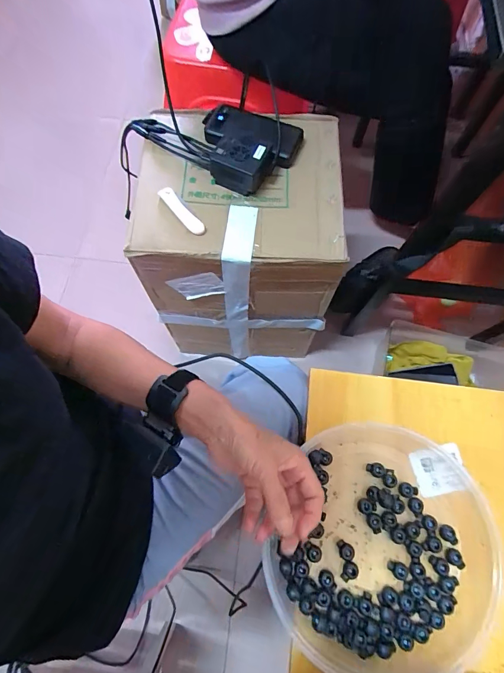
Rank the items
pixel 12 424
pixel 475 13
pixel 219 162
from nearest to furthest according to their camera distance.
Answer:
pixel 12 424 < pixel 219 162 < pixel 475 13

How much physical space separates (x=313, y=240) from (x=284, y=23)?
0.357 m

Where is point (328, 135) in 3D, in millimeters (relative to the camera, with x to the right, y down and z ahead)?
(130, -344, 604)

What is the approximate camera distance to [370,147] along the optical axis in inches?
46.13

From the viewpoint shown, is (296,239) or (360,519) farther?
(296,239)

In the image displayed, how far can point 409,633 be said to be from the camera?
1.122ft

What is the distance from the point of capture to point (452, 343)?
96.0cm

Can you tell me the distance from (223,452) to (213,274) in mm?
317

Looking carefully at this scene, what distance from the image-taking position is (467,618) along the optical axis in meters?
0.350

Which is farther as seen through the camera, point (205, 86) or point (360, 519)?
point (205, 86)

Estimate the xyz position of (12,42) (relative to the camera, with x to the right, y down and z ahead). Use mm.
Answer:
(-980, -1197, 1440)

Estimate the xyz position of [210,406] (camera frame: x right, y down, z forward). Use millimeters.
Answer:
(-38, 65, 325)

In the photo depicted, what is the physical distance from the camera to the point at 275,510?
291mm

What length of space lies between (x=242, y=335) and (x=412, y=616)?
55.2cm

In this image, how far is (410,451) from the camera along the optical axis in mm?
403

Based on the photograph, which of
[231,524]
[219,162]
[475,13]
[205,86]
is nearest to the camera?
[219,162]

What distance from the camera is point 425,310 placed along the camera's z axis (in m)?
1.000

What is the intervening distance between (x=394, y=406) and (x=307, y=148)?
1.465ft

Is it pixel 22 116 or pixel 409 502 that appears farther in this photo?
pixel 22 116

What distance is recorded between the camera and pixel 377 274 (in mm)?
694

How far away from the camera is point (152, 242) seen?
0.516 m

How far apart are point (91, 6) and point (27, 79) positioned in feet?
1.512

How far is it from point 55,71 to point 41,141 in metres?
0.309
